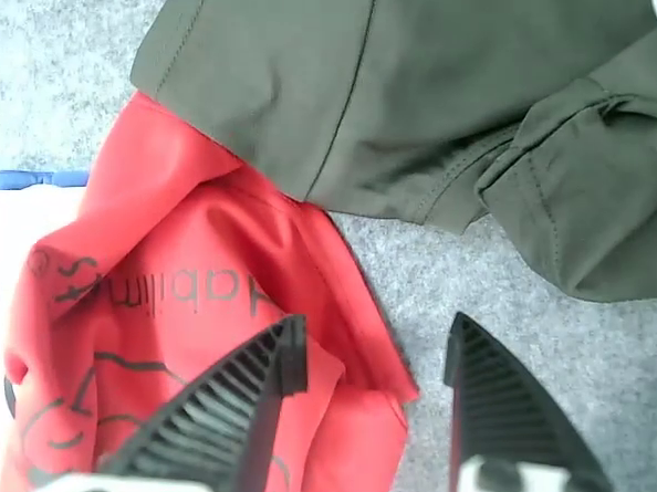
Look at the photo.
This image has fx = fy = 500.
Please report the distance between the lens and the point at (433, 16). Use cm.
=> 18.7 cm
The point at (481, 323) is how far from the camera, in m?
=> 0.223 m
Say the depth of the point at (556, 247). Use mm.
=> 180 mm
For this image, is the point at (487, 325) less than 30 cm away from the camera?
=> yes
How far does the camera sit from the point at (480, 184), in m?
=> 0.204 m
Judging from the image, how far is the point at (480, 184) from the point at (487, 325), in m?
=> 0.064 m
